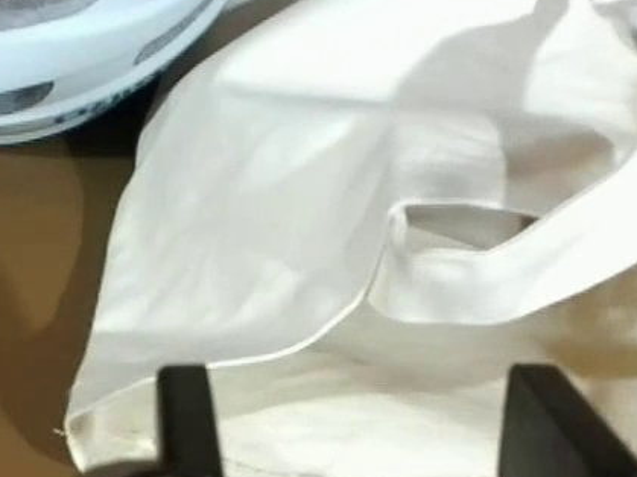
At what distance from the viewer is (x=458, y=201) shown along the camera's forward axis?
30.8 cm

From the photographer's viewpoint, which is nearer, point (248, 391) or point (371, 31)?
point (248, 391)

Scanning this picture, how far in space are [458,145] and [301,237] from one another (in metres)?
0.06

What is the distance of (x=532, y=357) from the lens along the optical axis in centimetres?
38.5

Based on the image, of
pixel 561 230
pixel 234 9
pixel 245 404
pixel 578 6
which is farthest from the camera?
pixel 234 9

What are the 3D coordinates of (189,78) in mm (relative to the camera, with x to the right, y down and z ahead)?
(-51, -63, 441)

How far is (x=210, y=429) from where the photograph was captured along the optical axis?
14.3 centimetres

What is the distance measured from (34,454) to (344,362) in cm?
11.6

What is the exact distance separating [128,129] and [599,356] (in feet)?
0.83

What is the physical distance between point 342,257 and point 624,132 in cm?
9.2

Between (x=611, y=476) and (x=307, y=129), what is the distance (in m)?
0.24

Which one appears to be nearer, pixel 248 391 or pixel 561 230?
pixel 561 230

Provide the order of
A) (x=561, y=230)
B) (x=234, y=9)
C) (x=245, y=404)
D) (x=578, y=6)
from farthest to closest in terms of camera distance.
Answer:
1. (x=234, y=9)
2. (x=578, y=6)
3. (x=245, y=404)
4. (x=561, y=230)

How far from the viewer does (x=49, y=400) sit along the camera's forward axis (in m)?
0.41

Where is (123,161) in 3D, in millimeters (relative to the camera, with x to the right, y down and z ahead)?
(-91, -36, 520)

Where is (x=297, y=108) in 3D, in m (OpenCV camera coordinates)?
(-0.008, -0.043, 0.376)

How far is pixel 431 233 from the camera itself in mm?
317

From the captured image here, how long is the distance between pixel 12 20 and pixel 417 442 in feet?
0.73

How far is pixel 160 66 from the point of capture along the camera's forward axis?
486 mm

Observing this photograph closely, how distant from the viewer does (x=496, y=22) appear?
0.44m

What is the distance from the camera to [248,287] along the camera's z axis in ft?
1.18

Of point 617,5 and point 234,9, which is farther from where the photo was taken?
point 234,9

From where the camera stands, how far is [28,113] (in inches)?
18.38
